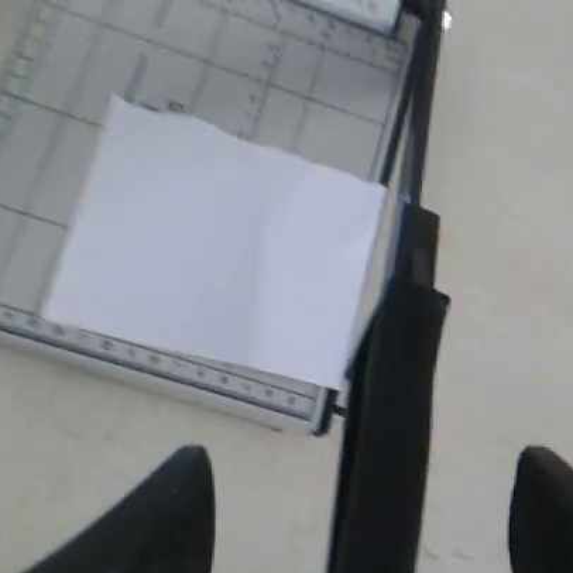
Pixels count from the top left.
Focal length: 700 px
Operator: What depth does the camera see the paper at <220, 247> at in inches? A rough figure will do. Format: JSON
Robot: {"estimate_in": 13}
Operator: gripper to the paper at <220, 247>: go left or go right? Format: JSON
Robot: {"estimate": "left"}
